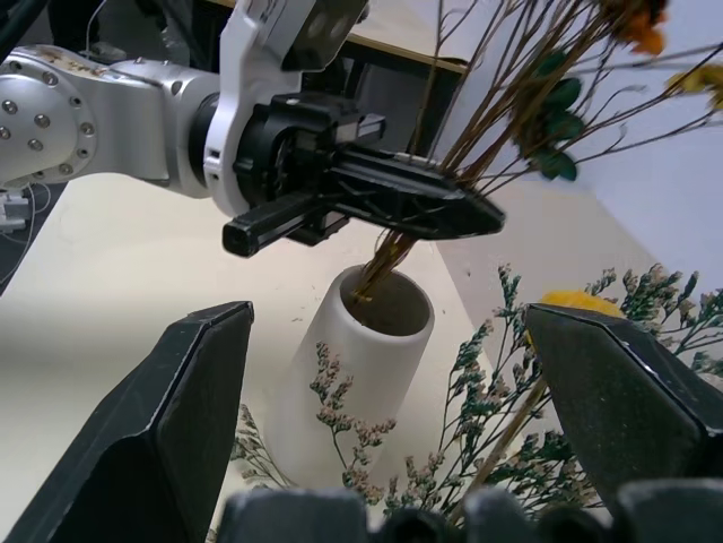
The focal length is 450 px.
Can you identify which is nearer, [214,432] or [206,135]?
[214,432]

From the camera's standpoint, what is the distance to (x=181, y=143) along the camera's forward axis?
0.650 ft

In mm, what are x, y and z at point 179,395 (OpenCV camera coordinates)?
(-26, 18, 64)

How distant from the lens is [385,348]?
0.208 meters

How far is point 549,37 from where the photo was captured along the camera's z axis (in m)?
0.146

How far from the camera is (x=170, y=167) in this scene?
206 mm

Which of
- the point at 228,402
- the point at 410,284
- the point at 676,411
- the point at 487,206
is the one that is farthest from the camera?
the point at 410,284

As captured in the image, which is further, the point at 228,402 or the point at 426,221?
the point at 426,221

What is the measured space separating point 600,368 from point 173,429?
0.231 ft

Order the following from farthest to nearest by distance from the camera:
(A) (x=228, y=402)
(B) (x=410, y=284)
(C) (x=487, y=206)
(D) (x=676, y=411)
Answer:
(B) (x=410, y=284), (C) (x=487, y=206), (A) (x=228, y=402), (D) (x=676, y=411)

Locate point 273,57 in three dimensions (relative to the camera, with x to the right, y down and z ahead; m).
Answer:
(-0.034, -0.087, 0.178)

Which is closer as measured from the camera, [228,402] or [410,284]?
[228,402]

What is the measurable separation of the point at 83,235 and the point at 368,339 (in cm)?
32.0

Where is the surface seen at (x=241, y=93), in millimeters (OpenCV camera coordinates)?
(-46, -71, 175)

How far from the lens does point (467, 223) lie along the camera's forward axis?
6.57 inches

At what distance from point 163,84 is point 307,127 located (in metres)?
0.072

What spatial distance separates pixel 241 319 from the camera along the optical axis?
3.66 inches

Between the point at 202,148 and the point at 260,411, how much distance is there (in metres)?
0.191

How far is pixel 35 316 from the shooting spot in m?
0.317

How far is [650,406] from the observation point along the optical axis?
6.6cm

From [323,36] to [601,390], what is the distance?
16.6 centimetres

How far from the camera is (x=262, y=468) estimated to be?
28.2cm

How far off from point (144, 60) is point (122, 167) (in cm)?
5.4
